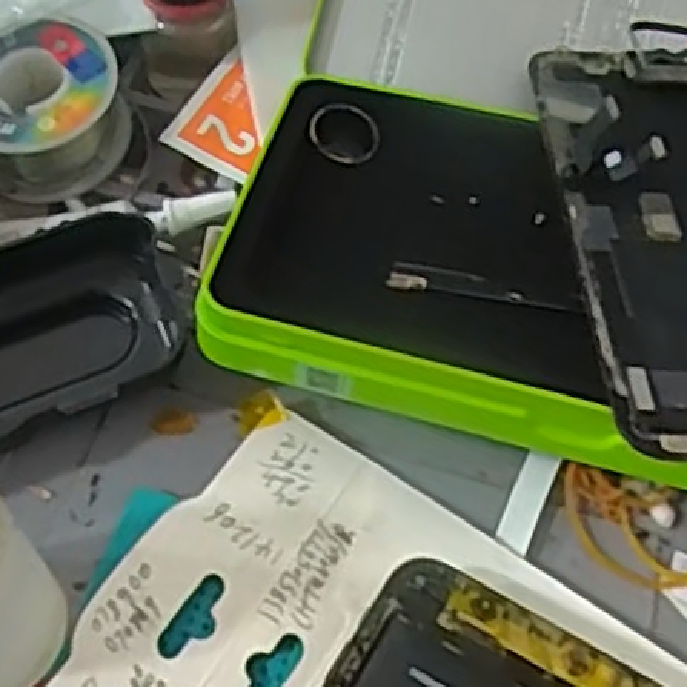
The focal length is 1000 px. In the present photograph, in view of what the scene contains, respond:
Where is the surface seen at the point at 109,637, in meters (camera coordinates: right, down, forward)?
(-0.055, 0.067, 0.245)

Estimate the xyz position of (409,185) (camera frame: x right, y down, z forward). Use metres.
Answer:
(0.019, -0.047, 0.292)

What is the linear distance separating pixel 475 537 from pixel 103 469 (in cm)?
10.0

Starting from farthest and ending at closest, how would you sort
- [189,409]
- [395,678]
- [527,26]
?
[527,26]
[189,409]
[395,678]

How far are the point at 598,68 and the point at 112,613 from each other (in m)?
0.209

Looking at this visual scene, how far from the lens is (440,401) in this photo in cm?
24.8

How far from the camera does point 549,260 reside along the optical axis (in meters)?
0.278

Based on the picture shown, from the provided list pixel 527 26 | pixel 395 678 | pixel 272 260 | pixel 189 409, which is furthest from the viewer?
pixel 527 26

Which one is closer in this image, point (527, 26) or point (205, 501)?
point (205, 501)

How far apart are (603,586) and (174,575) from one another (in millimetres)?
108

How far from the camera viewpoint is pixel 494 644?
24.1cm

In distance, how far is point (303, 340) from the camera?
0.815 ft

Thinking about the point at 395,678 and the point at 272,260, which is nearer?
the point at 395,678

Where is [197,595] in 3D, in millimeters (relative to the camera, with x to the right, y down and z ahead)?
(-36, 60, 255)

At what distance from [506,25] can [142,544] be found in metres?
0.196

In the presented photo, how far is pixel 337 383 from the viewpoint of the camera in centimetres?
25.1

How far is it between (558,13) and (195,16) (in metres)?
0.119

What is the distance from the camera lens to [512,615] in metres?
0.244

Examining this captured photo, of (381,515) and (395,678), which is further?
(381,515)

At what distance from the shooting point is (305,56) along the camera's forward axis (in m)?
0.319

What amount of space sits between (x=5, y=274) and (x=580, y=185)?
0.164m

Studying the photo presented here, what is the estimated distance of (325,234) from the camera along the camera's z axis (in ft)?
0.897

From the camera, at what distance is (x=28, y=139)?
0.951 ft
